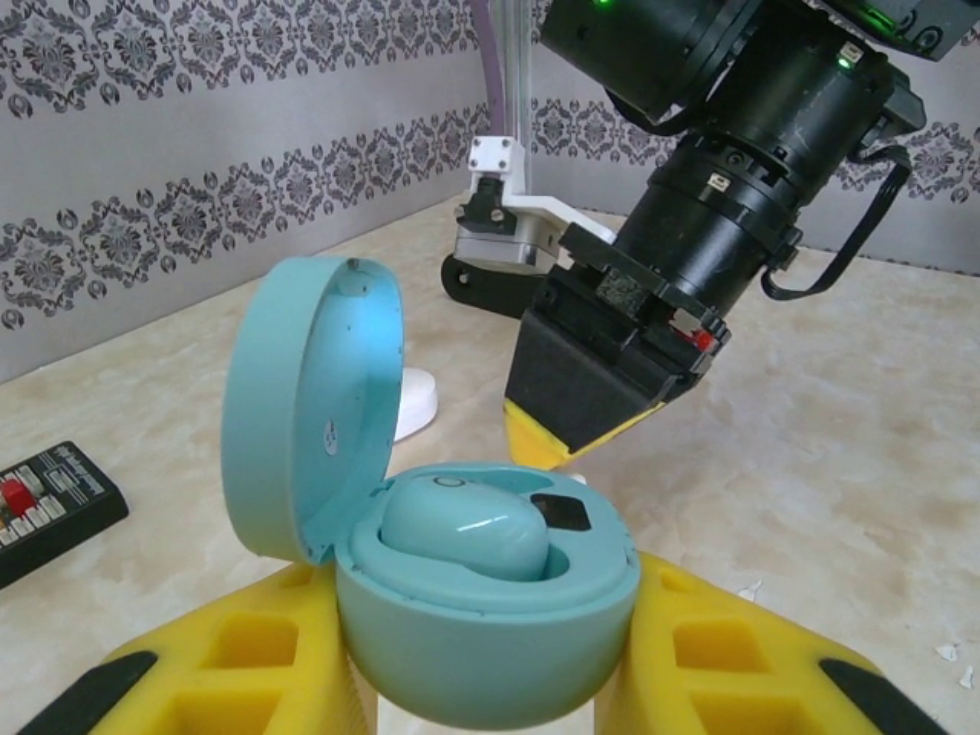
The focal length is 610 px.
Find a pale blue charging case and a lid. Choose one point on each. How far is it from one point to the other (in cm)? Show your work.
Pale blue charging case: at (470, 650), depth ~ 6.2 cm
Lid: at (297, 340), depth ~ 6.3 cm
Gap in the image plane ~ 3.6 cm
Depth gap = 6.3 - 6.2 = 0.1 cm
Straight-line distance = sqrt(gap in the image plane**2 + depth gap**2) = sqrt(3.6**2 + 0.1**2) = 3.6 cm
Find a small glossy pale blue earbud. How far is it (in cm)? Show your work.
Location: (487, 529)
Edge pixels: (387, 502), (548, 547)
Size in pixels = sqrt((548 - 387)**2 + (547 - 502)**2) = 167 px
Actual size ~ 2.1 cm
Distance = focal length * actual size / size in pixels = 610 * 2.1 / 167 = 7.7 cm
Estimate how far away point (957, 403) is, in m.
0.362
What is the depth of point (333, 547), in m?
0.076
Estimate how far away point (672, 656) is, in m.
0.062
